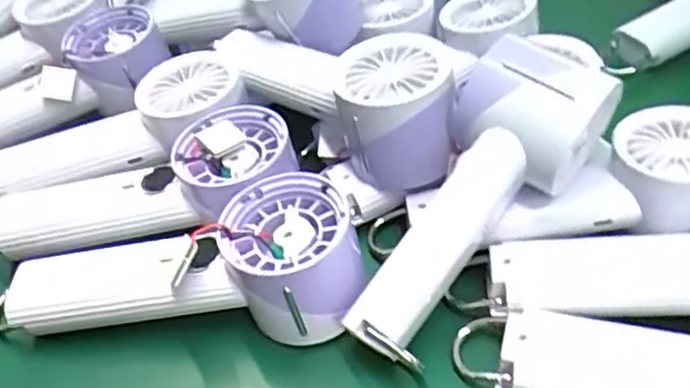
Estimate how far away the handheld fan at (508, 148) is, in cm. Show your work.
Endpoints: (566, 56), (379, 353)
Real size ≈ 17.1 cm
Apparent size = √((566 - 379)² + (353 - 56)²) = 351 px
Focal length ≈ 620 px
Depth = focal length · real size / apparent size = 620 · 17.1 / 351 = 30.2 cm
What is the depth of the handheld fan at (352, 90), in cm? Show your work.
Endpoints: (215, 48), (447, 54)
Real size ≈ 13.4 cm
Apparent size = √((447 - 215)² + (54 - 48)²) = 232 px
Depth = focal length · real size / apparent size = 620 · 13.4 / 232 = 35.8 cm
